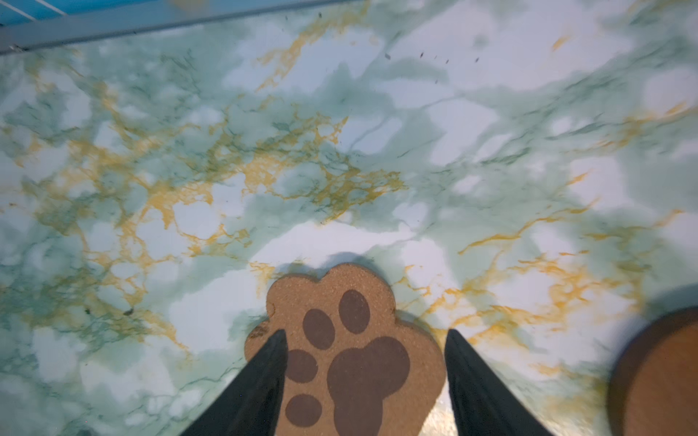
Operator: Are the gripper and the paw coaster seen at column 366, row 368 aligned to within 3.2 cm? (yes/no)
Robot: No
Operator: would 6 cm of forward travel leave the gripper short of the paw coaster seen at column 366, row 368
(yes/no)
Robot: No
